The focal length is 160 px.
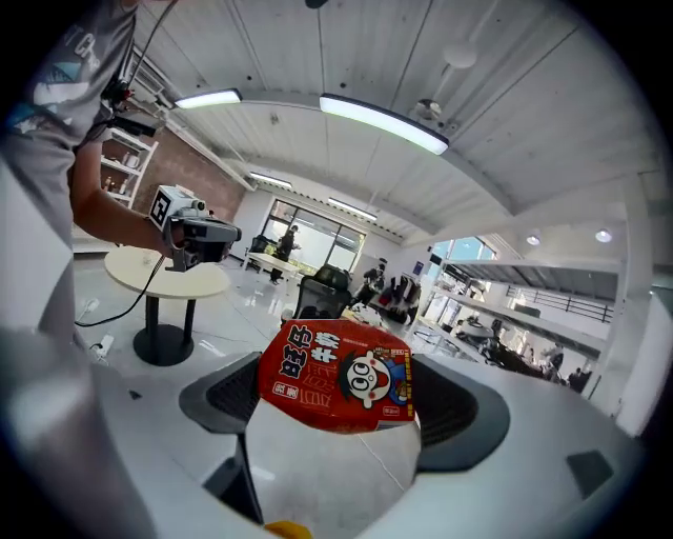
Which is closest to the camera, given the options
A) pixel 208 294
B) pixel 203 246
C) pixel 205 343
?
pixel 203 246

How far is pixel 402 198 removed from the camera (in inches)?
126.62

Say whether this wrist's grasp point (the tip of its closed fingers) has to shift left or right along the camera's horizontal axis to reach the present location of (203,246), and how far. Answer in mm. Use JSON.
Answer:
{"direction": "left", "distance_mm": 246}

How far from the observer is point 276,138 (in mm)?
2607

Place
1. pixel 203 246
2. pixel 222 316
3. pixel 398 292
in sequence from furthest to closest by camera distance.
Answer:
pixel 398 292 > pixel 222 316 > pixel 203 246

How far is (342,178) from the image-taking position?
344.0cm

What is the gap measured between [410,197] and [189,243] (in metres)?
3.778

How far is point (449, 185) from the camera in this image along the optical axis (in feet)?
6.821

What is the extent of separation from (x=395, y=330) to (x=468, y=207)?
14.573 ft

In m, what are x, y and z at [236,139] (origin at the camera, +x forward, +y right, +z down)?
(2.870, -2.235, -3.211)

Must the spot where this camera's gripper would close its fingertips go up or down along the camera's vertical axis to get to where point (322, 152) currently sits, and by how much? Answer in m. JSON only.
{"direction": "up", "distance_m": 2.394}

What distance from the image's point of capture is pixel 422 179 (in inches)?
90.77

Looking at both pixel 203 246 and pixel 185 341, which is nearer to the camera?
pixel 203 246

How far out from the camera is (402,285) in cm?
630.2

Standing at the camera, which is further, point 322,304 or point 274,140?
point 274,140

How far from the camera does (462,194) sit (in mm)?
2077

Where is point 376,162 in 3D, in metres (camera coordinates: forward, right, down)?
(2.429, 0.855, -1.933)

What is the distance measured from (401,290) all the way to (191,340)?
22.094ft

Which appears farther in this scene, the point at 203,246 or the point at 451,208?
the point at 451,208

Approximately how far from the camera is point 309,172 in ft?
11.851

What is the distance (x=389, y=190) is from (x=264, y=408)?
13.320 ft

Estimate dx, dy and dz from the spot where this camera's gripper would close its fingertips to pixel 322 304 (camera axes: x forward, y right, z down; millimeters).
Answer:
(1539, -59, 289)

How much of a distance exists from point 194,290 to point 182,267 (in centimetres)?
90.7

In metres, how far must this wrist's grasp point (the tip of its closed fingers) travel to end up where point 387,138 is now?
2.686

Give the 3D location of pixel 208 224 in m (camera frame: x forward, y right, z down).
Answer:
(0.242, -0.215, -0.085)

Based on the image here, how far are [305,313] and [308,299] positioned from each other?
0.150 meters

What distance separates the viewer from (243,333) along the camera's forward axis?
197.3 centimetres
